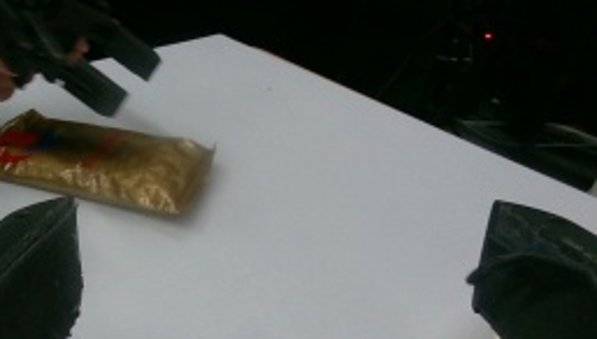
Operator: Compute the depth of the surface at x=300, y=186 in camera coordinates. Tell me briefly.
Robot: The depth of the surface at x=300, y=186 is 437 millimetres.
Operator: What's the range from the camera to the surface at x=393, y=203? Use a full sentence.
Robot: The camera is separated from the surface at x=393, y=203 by 437 millimetres.
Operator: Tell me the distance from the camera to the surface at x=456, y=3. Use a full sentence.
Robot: The estimated depth of the surface at x=456, y=3 from the camera is 1591 millimetres.
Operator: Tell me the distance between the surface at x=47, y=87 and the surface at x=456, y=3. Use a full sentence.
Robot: A straight line from the surface at x=47, y=87 to the surface at x=456, y=3 would be 1343 millimetres long.
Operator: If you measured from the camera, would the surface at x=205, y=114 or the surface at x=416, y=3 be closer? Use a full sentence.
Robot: Measured from the camera, the closer of the surface at x=205, y=114 and the surface at x=416, y=3 is the surface at x=205, y=114.
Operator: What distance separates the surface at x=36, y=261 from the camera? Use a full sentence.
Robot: In this image, the depth of the surface at x=36, y=261 is roughly 70 millimetres.
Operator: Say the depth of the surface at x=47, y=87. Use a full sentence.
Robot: Along the camera's viewing axis, the surface at x=47, y=87 is 535 millimetres out.
